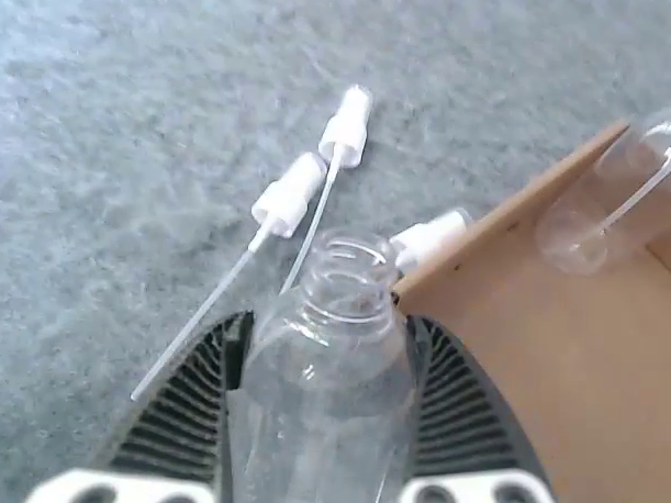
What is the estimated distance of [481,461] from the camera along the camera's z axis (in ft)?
0.273

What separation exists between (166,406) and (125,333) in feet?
0.529

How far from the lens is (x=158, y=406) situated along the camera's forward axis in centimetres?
9.4

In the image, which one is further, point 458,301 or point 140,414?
point 458,301

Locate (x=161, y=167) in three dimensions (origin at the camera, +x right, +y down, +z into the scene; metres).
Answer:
(-0.096, -0.047, 0.278)

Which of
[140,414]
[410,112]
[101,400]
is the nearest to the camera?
[140,414]

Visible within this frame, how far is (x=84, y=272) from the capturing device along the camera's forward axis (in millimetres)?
251

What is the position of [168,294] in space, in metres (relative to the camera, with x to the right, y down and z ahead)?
(-0.083, 0.021, 0.249)

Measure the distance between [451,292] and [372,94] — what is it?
5.63 inches

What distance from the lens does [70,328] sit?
0.787 ft

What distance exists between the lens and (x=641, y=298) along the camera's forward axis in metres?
0.302

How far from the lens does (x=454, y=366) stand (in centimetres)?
10.8

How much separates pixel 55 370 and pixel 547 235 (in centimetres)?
27.7

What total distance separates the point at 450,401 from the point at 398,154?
9.65 inches

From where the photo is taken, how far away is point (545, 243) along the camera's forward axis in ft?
1.005

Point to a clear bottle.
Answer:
[319,391]

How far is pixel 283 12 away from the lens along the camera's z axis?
34.4 cm

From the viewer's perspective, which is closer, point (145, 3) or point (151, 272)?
point (151, 272)
